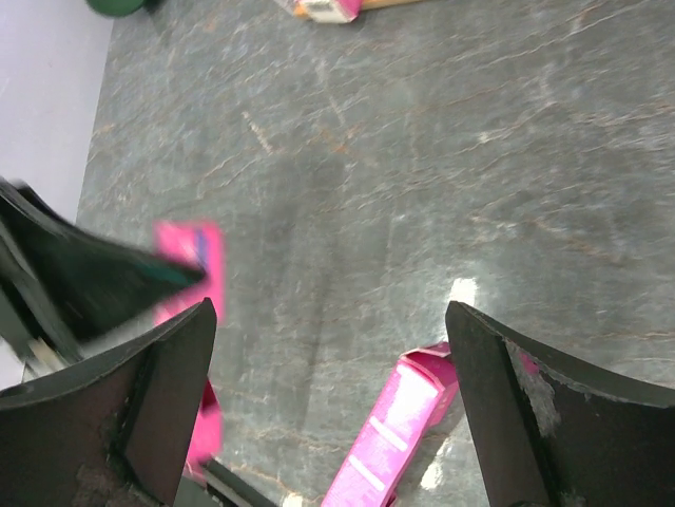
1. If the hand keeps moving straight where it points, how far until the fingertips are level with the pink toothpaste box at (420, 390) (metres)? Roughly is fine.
Approx. 0.01 m
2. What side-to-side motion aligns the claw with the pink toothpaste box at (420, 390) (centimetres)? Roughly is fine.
5 cm to the right
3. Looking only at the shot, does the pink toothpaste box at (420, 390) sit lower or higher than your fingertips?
Lower
